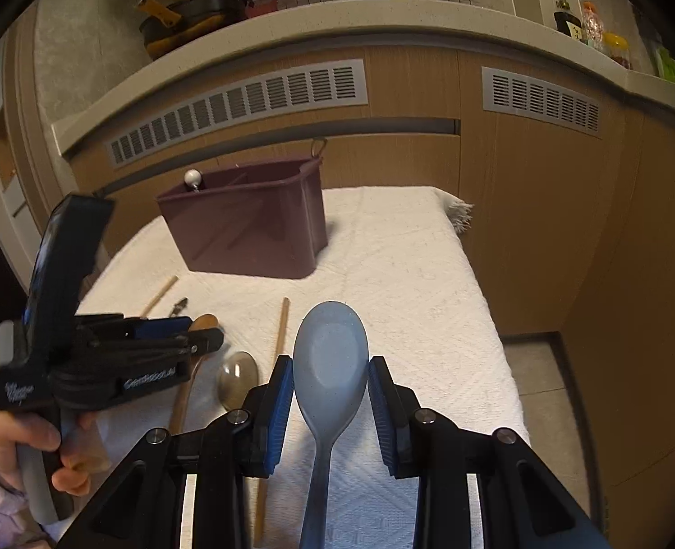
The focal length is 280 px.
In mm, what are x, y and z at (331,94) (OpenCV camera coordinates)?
(-7, -290, 379)

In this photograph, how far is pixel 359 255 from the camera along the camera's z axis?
0.987 ft

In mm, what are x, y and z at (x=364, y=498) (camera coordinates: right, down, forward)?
(16, 124, 117)

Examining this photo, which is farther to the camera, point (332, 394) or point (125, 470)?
point (332, 394)

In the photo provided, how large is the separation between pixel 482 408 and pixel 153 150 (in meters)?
0.67

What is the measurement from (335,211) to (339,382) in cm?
31.9

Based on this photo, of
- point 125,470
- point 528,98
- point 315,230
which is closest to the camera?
point 125,470

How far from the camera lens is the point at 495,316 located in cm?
62.6

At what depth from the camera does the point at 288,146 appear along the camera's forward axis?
445 mm

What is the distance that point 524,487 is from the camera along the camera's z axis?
0.04m

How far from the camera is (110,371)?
8.9 centimetres

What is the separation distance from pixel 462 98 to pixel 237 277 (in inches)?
16.99

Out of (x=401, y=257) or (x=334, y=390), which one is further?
(x=401, y=257)

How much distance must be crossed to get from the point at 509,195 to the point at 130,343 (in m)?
0.57

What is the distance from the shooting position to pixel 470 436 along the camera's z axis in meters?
0.07

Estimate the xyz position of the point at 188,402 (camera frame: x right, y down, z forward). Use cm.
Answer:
(-11.5, 9.7, 17.4)

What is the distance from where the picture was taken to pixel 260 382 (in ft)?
0.62

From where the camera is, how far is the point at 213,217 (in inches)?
10.06

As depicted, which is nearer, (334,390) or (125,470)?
(125,470)

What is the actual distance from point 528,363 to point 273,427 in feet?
2.87

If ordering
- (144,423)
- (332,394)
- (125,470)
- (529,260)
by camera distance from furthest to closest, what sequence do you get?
(529,260) > (144,423) > (332,394) > (125,470)

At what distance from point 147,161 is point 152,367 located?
561 mm

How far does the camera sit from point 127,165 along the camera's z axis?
0.47 m
